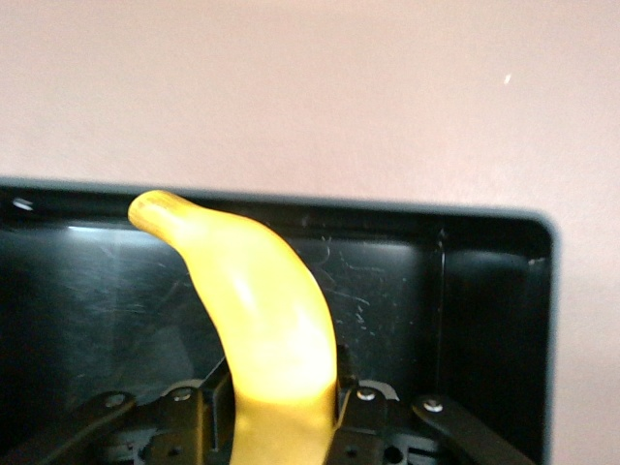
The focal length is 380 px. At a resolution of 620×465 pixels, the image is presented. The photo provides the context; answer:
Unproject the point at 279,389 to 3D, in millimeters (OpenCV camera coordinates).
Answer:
(-11, 49, 119)

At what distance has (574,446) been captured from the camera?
25.7cm

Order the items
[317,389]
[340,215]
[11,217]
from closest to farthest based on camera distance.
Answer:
[317,389] → [340,215] → [11,217]

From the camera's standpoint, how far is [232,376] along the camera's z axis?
0.427 feet

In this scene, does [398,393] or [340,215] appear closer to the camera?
[340,215]

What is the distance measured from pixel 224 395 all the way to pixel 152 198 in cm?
7.3

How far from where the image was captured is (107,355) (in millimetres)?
242

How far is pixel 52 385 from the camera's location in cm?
24.0

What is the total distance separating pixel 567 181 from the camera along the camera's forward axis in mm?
263

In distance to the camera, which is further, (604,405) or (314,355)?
(604,405)

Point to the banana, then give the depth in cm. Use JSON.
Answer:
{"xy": [262, 329], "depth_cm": 11.9}

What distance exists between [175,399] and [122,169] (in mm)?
182

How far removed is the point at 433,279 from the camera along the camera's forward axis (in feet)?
0.826

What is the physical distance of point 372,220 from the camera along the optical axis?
0.607 feet

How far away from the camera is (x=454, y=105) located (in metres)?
0.260

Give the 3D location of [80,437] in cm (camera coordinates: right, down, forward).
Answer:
(-6.0, 5.2, 9.6)

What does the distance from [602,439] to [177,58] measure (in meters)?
0.390

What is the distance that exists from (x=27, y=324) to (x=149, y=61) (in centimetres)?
19.0
